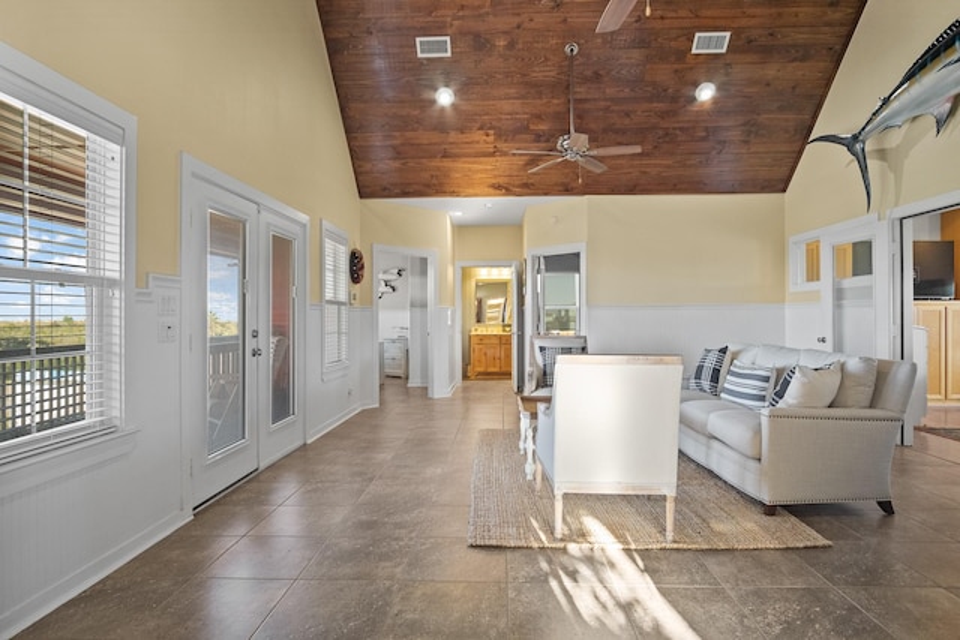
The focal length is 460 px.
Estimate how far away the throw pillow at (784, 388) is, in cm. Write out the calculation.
Edges: (792, 366), (772, 406)
Actual span ≈ 29.4 cm
Span in pixels = √((792 − 772)² + (406 − 366)²) = 45 px
Depth = focal length × actual span ÷ span in pixels = 460 × 29.4 ÷ 45 = 300.5 cm
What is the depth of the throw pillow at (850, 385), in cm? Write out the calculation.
Edges: (853, 357), (853, 408)
Actual span ≈ 31.4 cm
Span in pixels = 408 − 357 = 51 px
Depth = focal length × actual span ÷ span in pixels = 460 × 31.4 ÷ 51 = 283.2 cm
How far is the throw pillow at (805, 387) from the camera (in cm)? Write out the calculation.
Edges: (776, 406), (839, 361)
Actual span ≈ 46.3 cm
Span in pixels = √((839 − 776)² + (406 − 361)²) = 77 px
Depth = focal length × actual span ÷ span in pixels = 460 × 46.3 ÷ 77 = 276.6 cm
